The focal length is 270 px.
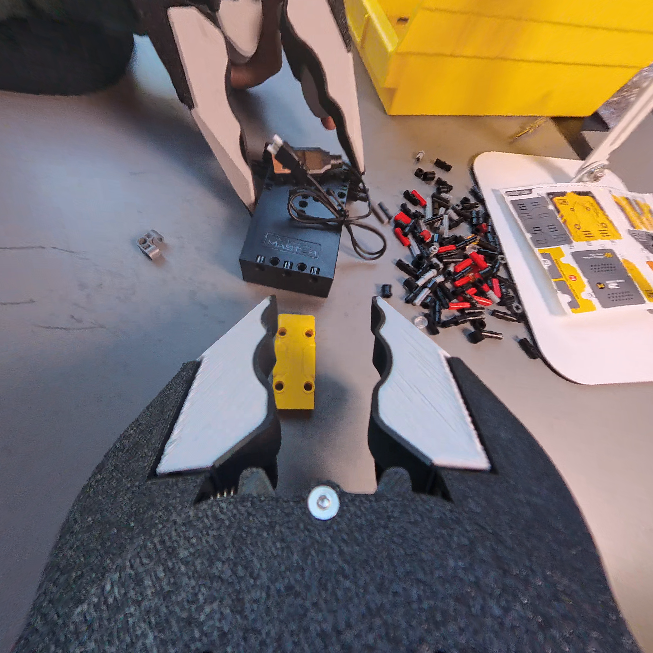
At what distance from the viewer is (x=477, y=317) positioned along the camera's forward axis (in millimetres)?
192

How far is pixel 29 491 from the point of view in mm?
124

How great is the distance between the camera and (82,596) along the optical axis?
44 millimetres

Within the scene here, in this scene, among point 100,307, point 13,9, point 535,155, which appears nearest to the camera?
point 100,307

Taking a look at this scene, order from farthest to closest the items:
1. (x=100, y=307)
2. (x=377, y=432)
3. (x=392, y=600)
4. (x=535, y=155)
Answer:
(x=535, y=155)
(x=100, y=307)
(x=377, y=432)
(x=392, y=600)

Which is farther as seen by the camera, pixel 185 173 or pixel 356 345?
pixel 185 173

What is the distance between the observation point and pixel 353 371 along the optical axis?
170 millimetres

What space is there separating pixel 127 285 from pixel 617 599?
32.2cm

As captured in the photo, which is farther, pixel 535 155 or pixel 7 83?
pixel 535 155

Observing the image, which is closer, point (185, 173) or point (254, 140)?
point (185, 173)

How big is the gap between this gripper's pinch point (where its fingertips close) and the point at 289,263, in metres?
0.033

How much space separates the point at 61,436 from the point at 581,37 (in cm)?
47.5

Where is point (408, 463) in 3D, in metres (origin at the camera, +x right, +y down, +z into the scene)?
(0.020, 0.033, 0.067)

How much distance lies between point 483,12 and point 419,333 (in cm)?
26.8

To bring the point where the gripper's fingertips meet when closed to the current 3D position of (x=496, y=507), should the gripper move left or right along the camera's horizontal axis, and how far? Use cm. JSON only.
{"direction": "right", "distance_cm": 3.4}

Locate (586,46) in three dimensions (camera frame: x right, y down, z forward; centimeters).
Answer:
(23.4, -25.1, 24.6)

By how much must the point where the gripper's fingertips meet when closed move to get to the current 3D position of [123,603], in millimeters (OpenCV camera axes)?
(-30, 55, -113)

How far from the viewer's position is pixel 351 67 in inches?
6.67

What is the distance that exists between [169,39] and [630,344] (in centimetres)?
35.5

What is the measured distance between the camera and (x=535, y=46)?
0.776 ft

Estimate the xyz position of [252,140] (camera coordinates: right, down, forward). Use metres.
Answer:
(-0.062, -0.156, 0.230)

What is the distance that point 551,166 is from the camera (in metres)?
0.275

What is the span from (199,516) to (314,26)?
233mm

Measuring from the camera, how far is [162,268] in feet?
0.577

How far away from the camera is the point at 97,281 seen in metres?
0.166

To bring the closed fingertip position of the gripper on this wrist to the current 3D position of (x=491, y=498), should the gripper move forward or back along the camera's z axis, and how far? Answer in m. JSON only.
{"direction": "back", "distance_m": 0.096}

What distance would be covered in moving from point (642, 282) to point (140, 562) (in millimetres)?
338
